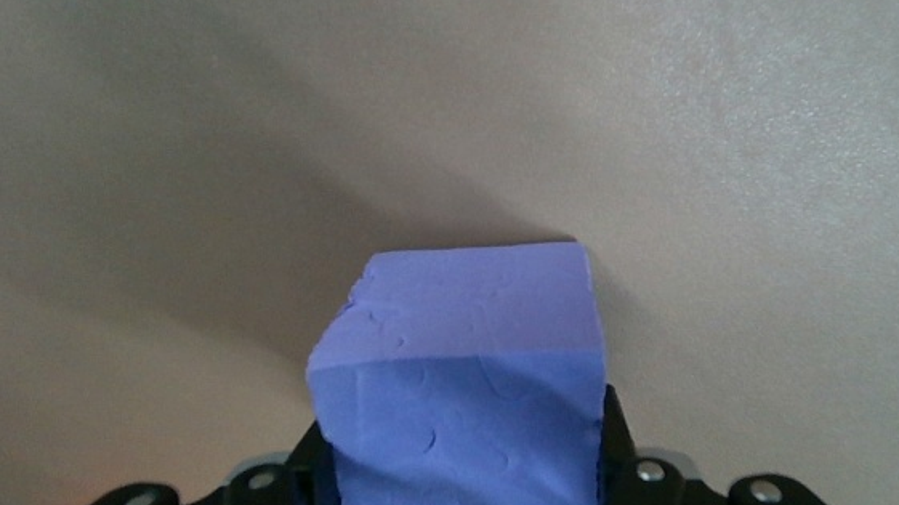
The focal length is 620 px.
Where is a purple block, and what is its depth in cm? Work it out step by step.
Pixel: (457, 371)
Endpoints: (318, 418), (601, 402)
Span in the image = sqrt((601 - 318)^2 + (418 - 402)^2) = 283 px
Real span ≈ 5.6 cm
Distance = focal length * real span / span in the image = 620 * 5.6 / 283 = 12.3 cm
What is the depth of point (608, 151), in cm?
16.5
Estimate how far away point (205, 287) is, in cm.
17.7
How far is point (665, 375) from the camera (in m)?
0.18
